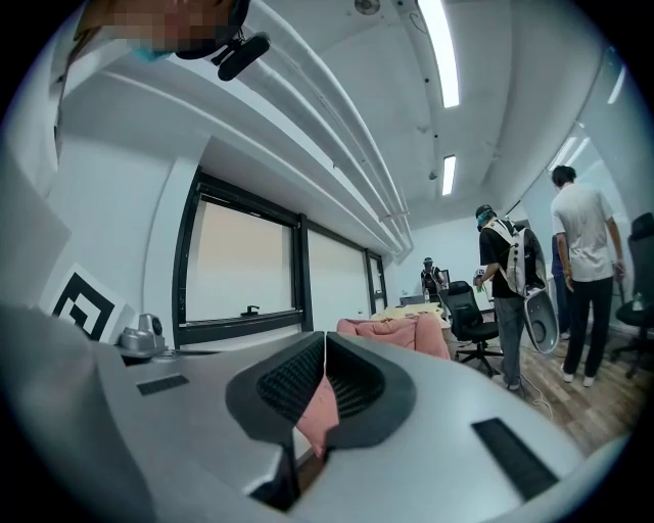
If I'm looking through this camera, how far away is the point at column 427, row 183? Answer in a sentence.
From where the picture was taken, the point at column 427, row 183 is about 9.9 ft away.
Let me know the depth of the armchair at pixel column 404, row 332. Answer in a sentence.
From the viewpoint of this photo, the armchair at pixel column 404, row 332 is 2.6 ft away.
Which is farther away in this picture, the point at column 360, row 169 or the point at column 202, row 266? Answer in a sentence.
Of the point at column 360, row 169 and the point at column 202, row 266, the one with the larger depth is the point at column 360, row 169.
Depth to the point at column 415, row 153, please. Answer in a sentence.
Seen from the camera, the point at column 415, row 153 lies at a depth of 7.4 ft.
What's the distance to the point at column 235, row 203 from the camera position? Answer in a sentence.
The point at column 235, row 203 is at a depth of 3.0 ft.
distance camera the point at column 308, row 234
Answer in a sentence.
The point at column 308, row 234 is at a depth of 5.1 ft.
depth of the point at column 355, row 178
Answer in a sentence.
Along the camera's viewing axis, the point at column 355, row 178 is 4.1 ft out.
